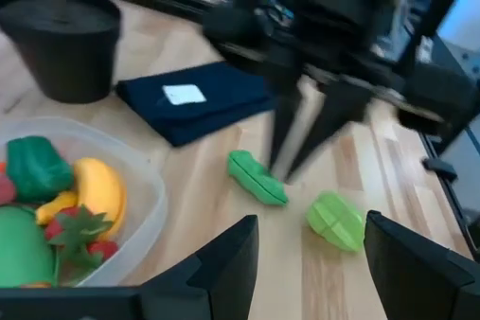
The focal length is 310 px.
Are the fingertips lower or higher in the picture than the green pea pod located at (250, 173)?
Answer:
In the picture, the fingertips appear lower than the green pea pod located at (250, 173).
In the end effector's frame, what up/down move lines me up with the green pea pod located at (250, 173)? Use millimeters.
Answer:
You'd move 62 mm down.
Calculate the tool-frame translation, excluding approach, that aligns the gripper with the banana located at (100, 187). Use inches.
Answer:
Move 6.6 in to the left and 1.8 in down.
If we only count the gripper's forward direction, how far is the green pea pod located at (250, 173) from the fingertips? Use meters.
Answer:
Still 0.227 m.
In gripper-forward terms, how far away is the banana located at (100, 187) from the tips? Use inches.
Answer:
5.8 in along the approach axis.
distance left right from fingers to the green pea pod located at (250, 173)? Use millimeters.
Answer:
Approximately 46 mm to the left.
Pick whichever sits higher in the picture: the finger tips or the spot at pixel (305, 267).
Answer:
In the picture, the finger tips appear higher than the spot at pixel (305, 267).
